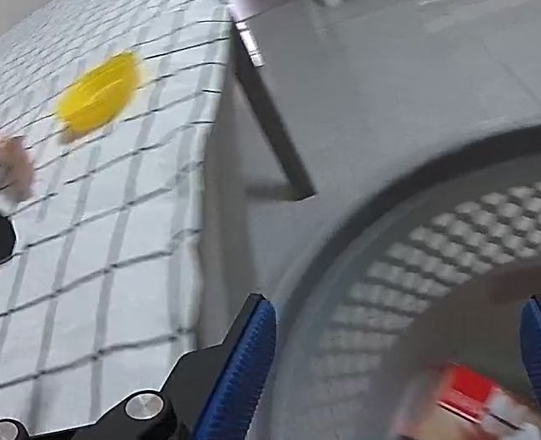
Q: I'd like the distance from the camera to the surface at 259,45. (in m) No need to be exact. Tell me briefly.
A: In camera coordinates, the surface at 259,45 has a depth of 2.21 m.
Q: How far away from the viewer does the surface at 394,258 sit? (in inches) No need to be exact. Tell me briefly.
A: From where the picture was taken, the surface at 394,258 is about 10 in away.
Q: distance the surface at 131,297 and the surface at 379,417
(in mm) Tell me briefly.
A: The distance of the surface at 131,297 from the surface at 379,417 is about 152 mm.
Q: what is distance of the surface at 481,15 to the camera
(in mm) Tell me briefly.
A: Measured from the camera, the surface at 481,15 is 1694 mm away.
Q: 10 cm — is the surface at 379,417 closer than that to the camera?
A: No
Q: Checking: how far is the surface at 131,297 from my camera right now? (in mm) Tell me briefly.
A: Along the camera's viewing axis, the surface at 131,297 is 215 mm out.
